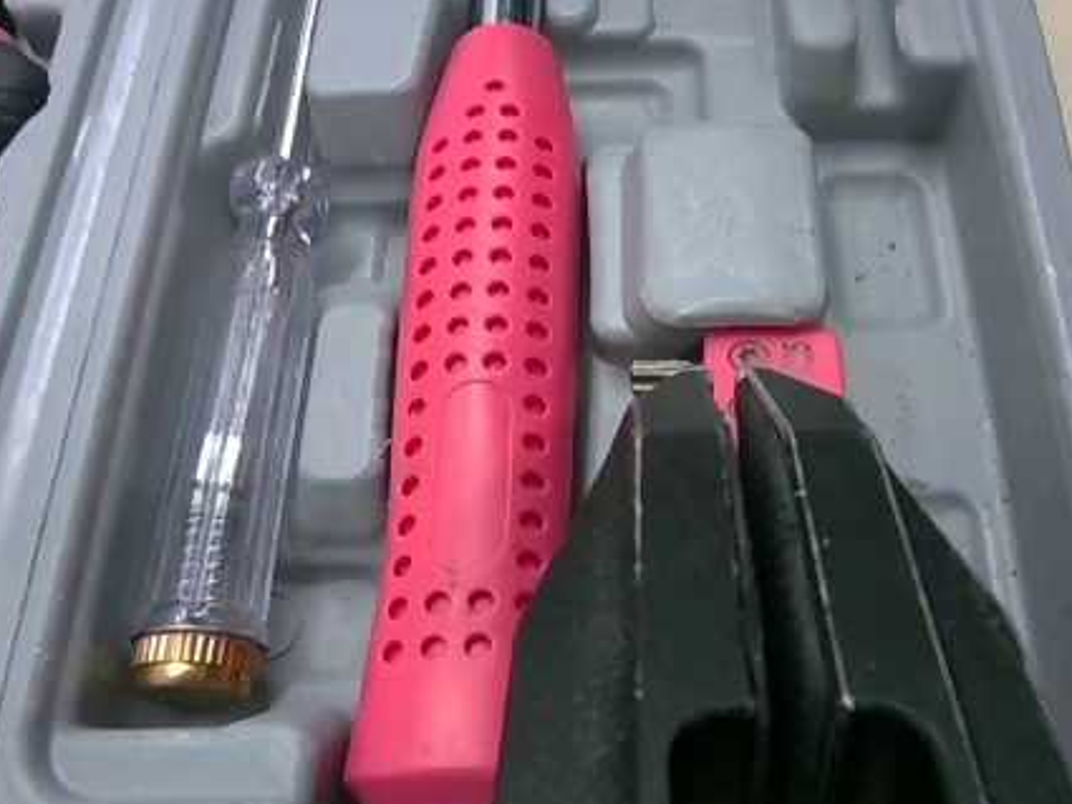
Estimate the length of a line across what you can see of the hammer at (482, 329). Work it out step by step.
True size ≈ 2.2 cm
Opposite edges: (398, 320), (581, 341)
Size in pixels = sqrt((581 - 398)^2 + (341 - 320)^2) = 184 px
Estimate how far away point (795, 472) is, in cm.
7.4
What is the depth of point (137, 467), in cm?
11.1
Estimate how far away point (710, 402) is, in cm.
9.8
